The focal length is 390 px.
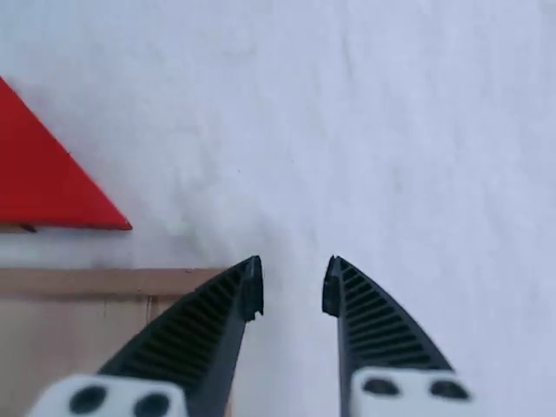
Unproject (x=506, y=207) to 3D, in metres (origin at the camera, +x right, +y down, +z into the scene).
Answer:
(0.089, -0.001, 0.162)

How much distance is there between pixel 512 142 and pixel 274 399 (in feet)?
0.465

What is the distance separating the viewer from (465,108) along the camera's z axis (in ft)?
0.532

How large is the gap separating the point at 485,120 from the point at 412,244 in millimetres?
60

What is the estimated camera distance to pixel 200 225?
0.162 meters

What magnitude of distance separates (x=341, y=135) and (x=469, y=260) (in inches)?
2.85

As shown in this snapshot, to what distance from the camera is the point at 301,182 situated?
16.2cm

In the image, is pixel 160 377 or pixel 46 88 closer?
pixel 160 377

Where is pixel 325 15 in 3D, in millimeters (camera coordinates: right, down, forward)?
(16, -84, 171)

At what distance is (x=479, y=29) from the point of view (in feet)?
0.547

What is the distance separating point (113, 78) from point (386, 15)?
0.122m

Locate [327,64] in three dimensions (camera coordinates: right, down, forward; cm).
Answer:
(1.6, -6.2, 16.8)

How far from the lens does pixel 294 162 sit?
0.163 m

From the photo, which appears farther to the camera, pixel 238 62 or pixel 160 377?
pixel 238 62

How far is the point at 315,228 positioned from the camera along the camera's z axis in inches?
6.29

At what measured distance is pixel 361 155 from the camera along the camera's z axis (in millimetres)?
162

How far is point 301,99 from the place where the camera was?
166 millimetres

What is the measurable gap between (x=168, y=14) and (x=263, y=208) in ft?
0.318

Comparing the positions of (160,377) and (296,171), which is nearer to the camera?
(160,377)

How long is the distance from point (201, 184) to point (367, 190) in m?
0.069

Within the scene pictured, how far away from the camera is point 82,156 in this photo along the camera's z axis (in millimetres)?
171
